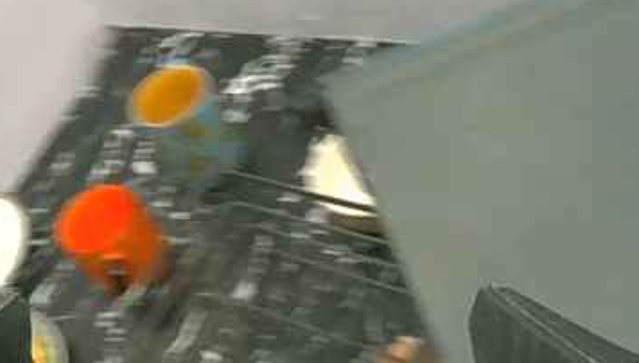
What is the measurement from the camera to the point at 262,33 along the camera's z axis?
100.8 cm

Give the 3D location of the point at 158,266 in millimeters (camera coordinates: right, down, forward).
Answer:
(-169, 89, 803)

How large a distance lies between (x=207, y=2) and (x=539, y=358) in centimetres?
95.0

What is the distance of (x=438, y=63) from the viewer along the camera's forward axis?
37.8 cm

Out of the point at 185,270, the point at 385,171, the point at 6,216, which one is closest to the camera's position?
the point at 385,171

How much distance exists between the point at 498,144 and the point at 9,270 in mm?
670

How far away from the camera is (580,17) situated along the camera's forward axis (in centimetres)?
37.7

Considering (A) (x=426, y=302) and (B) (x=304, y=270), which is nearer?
(A) (x=426, y=302)

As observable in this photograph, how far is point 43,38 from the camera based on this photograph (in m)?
1.062

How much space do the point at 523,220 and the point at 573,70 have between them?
0.256 feet

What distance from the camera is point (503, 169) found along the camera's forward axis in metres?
0.349

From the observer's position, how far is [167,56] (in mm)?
1032

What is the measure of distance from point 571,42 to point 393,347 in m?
0.366

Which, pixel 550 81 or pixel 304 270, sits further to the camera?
pixel 304 270

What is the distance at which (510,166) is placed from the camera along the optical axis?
349 mm

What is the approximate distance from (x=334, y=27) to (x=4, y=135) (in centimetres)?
46.7

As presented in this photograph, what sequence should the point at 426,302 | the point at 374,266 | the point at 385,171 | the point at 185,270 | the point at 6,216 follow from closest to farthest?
the point at 426,302 < the point at 385,171 < the point at 374,266 < the point at 185,270 < the point at 6,216

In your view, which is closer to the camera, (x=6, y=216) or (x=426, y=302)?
(x=426, y=302)

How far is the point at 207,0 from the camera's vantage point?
3.306 feet

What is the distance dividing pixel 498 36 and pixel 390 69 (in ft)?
0.174

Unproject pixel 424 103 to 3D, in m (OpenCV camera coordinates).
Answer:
(0.048, -0.036, 0.370)

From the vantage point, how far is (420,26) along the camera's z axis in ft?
2.936

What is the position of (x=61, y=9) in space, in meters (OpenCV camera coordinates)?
(-0.364, -0.242, 1.078)
